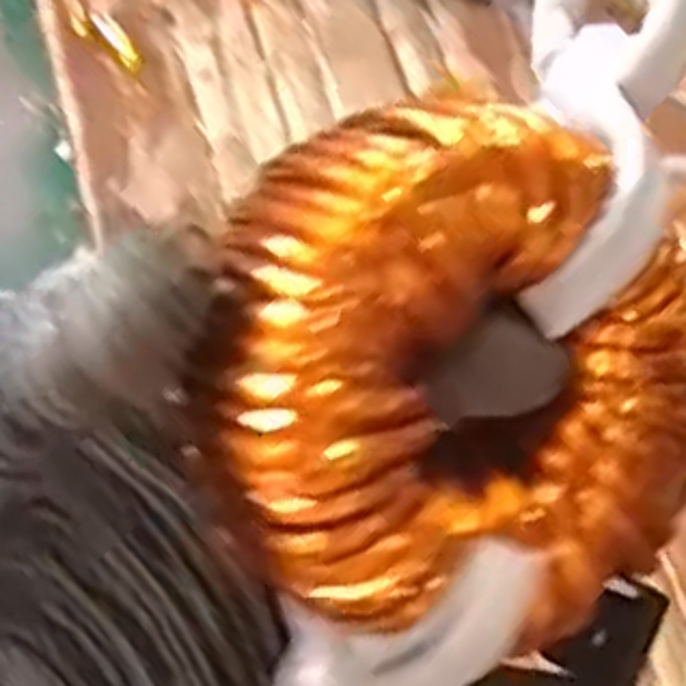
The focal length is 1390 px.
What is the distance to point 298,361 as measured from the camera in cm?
18.4

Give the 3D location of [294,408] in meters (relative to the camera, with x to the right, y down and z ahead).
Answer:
(-0.006, 0.009, 0.184)

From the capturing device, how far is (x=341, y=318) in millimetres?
183

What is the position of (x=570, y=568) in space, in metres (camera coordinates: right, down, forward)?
(0.034, 0.033, 0.207)

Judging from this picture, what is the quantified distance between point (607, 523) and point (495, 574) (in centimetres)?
2.9

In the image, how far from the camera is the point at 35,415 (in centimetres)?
19.5

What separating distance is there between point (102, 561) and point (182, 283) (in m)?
0.061

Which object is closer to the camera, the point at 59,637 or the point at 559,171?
the point at 559,171

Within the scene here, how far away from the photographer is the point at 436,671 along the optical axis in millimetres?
203

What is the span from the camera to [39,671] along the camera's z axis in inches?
8.95

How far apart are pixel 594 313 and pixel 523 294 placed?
0.039 ft

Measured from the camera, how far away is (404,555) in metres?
0.189

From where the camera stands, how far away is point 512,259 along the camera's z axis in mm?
195

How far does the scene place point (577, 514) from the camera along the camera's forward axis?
213mm

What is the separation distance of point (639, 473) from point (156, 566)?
80mm

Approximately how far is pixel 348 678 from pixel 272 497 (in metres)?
0.034

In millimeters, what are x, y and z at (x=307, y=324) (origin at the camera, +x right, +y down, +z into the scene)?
(-5, -3, 184)

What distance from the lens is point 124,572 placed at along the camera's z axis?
0.230 metres
